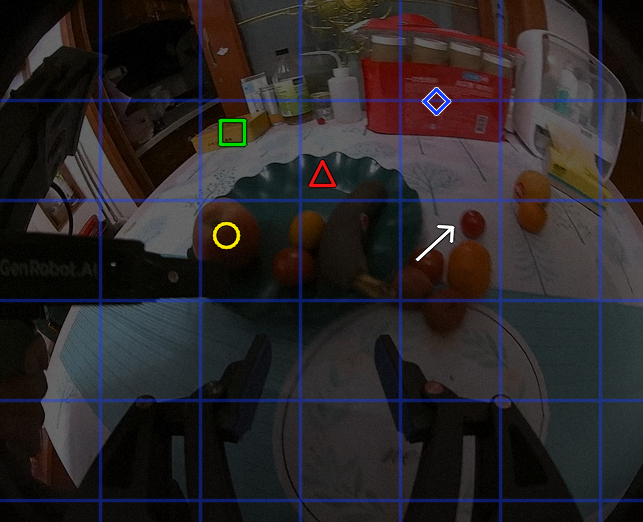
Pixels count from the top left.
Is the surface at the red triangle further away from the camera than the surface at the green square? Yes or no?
no
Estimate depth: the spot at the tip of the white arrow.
Approximately 0.226 m.
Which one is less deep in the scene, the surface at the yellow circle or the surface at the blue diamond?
It looks like the surface at the yellow circle is nearer.
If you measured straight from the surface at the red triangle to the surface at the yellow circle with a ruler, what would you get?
0.166 m or so.
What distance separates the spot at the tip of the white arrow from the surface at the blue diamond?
0.265 m
